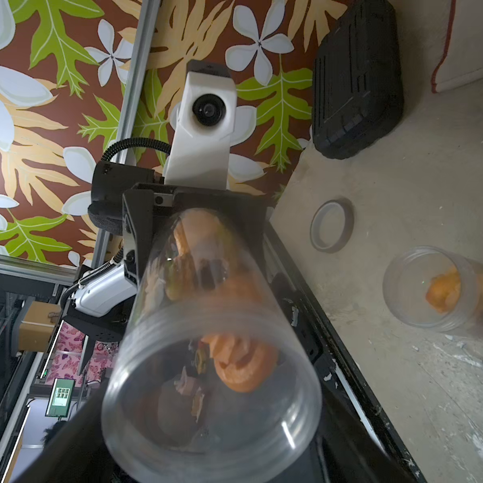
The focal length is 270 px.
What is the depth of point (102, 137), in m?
0.604
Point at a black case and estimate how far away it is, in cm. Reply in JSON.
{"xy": [356, 74], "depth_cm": 42.7}
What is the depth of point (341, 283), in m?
0.456
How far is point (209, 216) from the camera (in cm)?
16.4
